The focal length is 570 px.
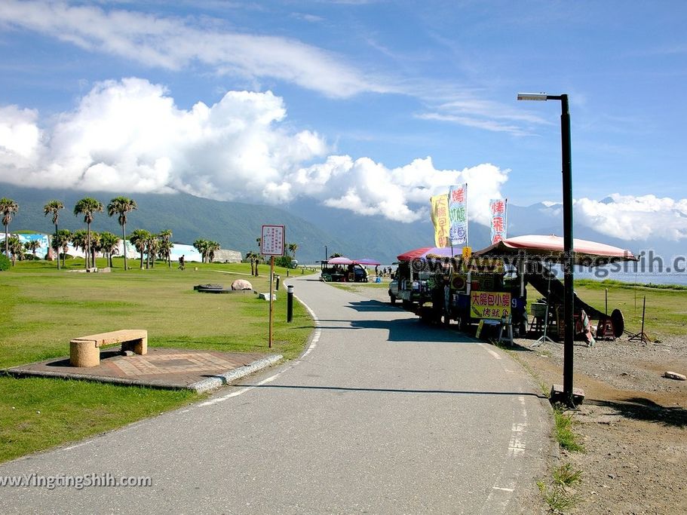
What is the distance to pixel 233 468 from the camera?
16.6 feet

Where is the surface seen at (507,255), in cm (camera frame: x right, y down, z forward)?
(453, -6, 1566)

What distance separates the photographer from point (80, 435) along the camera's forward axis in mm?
5904

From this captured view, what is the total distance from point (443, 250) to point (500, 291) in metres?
7.39

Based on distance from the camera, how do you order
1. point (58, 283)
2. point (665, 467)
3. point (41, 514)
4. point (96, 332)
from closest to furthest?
point (41, 514) → point (665, 467) → point (96, 332) → point (58, 283)

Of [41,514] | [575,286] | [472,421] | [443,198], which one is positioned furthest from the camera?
[575,286]

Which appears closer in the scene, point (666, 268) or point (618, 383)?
point (618, 383)

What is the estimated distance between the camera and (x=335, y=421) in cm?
668

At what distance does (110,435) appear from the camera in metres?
5.94

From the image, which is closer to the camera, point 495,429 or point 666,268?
point 495,429

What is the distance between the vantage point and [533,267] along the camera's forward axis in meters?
16.1

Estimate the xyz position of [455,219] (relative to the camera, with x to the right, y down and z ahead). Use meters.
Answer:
(3.83, -1.31, 19.39)

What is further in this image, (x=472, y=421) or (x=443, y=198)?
(x=443, y=198)

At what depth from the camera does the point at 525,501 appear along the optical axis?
4.59 meters

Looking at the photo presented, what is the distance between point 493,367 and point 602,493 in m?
5.75

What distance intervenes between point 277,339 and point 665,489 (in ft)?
32.1

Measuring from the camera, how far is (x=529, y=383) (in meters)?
9.31

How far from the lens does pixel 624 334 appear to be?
17.4 meters

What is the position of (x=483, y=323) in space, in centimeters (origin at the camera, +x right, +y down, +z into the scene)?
(372, 175, 1516)

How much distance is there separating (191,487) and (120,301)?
906 inches

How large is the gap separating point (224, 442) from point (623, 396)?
255 inches

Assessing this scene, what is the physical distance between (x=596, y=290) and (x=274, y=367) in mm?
49502

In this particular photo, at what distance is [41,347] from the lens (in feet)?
38.4
